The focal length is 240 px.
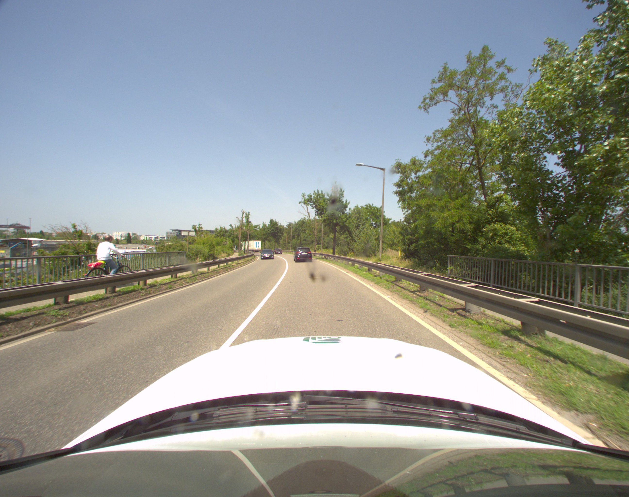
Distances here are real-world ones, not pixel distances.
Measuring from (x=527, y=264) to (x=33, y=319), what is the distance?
11.6 meters

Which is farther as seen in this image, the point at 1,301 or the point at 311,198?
the point at 311,198

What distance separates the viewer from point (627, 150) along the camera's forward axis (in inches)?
168

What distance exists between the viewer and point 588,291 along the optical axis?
5.47 meters

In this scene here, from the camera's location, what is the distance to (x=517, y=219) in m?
7.16

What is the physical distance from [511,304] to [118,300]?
8.88 metres

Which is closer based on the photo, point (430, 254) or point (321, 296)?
point (321, 296)

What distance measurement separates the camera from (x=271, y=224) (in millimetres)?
71868

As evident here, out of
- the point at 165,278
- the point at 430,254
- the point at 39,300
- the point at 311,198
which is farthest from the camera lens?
the point at 311,198

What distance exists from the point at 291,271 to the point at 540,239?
11.5m

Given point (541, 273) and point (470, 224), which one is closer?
point (541, 273)

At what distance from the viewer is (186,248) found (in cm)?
1888

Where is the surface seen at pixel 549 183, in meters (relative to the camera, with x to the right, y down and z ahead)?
(6.41, -1.74, 6.53)

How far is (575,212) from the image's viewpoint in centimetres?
570

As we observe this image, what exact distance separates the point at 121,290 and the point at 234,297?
351 centimetres

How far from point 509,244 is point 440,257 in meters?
3.70

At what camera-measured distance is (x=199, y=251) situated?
20.3 m

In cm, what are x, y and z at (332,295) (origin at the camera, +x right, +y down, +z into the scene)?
(42, 151, 749)

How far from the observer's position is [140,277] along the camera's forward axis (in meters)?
7.72

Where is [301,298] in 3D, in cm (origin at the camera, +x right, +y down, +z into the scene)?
(-52, 150, 698)

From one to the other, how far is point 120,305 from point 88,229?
14.2 m

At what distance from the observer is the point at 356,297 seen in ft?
23.2

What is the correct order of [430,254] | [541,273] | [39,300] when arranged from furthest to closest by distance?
1. [430,254]
2. [541,273]
3. [39,300]
